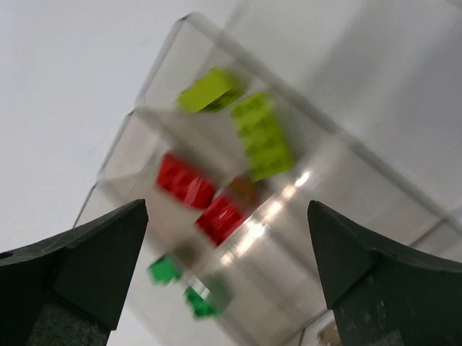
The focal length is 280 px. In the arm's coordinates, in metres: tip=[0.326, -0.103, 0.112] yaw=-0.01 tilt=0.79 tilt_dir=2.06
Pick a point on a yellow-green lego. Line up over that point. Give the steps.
Yellow-green lego: at (219, 89)
Going straight down, the gripper lands at: (284, 172)
Offset right in the picture ≈ -0.043 m
Offset up in the picture ≈ 0.067 m
Picture right, in the arm's axes = (cos(yaw), sin(yaw)) = (cos(-0.01), sin(-0.01)) = (1.000, -0.010)
Picture up, in the arm's axes = (-sin(yaw), cos(yaw)) = (0.010, 1.000)
Move = offset right * picture right + offset up * picture up = -0.043 * (1.000, -0.010) + 0.067 * (0.010, 1.000) = (-0.042, 0.067) m
Target = tip + move = (0.326, -0.103) + (-0.042, 0.067) = (0.284, -0.036) m
Length of the move = sqrt((-0.042)^2 + 0.067^2) = 0.079 m
Lined up to begin with (within 0.02 m)? 0.079 >= 0.02, so no
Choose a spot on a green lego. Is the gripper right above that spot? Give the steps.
Green lego: at (164, 270)
Going straight down, the gripper lands at: (284, 172)
Offset right in the picture ≈ -0.104 m
Offset up in the picture ≈ -0.098 m
Picture right, in the arm's axes = (cos(yaw), sin(yaw)) = (cos(-0.01), sin(-0.01)) = (1.000, -0.010)
Picture up, in the arm's axes = (-sin(yaw), cos(yaw)) = (0.010, 1.000)
Move = offset right * picture right + offset up * picture up = -0.104 * (1.000, -0.010) + (-0.098) * (0.010, 1.000) = (-0.105, -0.097) m
Target = tip + move = (0.326, -0.103) + (-0.105, -0.097) = (0.221, -0.200) m
Length of the move = sqrt((-0.105)^2 + (-0.097)^2) = 0.143 m
Lined up (within 0.02 m)? 0.143 >= 0.02, so no
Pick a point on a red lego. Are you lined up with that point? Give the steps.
Red lego: at (178, 178)
Going straight down, the gripper lands at: (284, 172)
Offset right in the picture ≈ -0.093 m
Offset up in the picture ≈ -0.009 m
Picture right, in the arm's axes = (cos(yaw), sin(yaw)) = (cos(-0.01), sin(-0.01)) = (1.000, -0.010)
Picture up, in the arm's axes = (-sin(yaw), cos(yaw)) = (0.010, 1.000)
Move = offset right * picture right + offset up * picture up = -0.093 * (1.000, -0.010) + (-0.009) * (0.010, 1.000) = (-0.093, -0.008) m
Target = tip + move = (0.326, -0.103) + (-0.093, -0.008) = (0.233, -0.111) m
Length of the move = sqrt((-0.093)^2 + (-0.008)^2) = 0.093 m
Lined up (within 0.02 m)? 0.093 >= 0.02, so no
